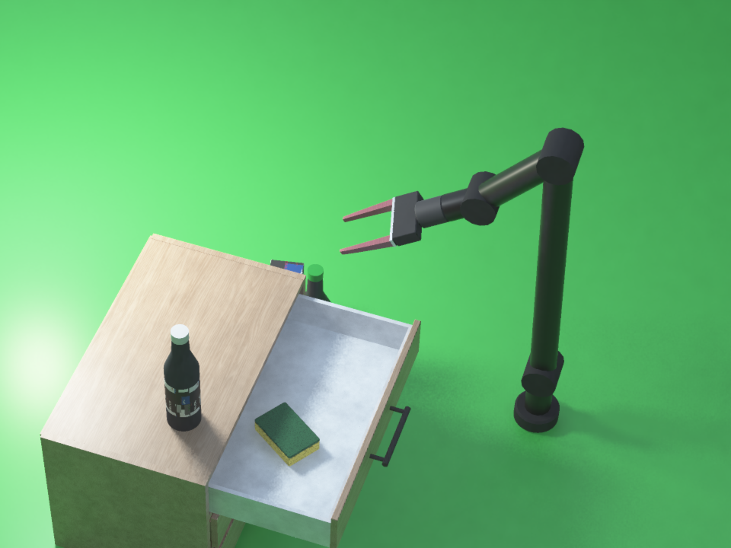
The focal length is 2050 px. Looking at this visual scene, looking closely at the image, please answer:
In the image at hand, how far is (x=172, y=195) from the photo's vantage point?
4.327 m

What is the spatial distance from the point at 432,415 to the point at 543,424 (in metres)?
0.216

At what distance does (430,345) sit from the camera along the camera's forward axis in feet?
13.375

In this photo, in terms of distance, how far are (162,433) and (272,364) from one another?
0.315 metres

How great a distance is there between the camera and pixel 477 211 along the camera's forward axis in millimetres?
3629

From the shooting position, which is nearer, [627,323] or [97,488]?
[97,488]

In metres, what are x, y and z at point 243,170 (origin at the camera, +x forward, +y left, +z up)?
(4.384, 0.262, 0.223)

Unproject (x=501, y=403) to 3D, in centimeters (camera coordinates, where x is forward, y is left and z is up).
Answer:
(398.4, -26.5, -25.3)

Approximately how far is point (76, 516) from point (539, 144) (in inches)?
55.61

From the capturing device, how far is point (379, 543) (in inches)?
147.93

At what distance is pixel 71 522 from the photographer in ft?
11.994

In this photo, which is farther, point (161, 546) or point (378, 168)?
point (378, 168)

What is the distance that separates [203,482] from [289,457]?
19.5cm

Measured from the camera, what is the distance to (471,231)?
14.064 feet

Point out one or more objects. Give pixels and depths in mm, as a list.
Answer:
- sponge (287,434): 3600 mm

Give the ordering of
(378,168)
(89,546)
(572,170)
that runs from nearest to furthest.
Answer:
(572,170), (89,546), (378,168)

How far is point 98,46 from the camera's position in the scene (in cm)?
463.0

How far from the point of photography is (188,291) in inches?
146.46
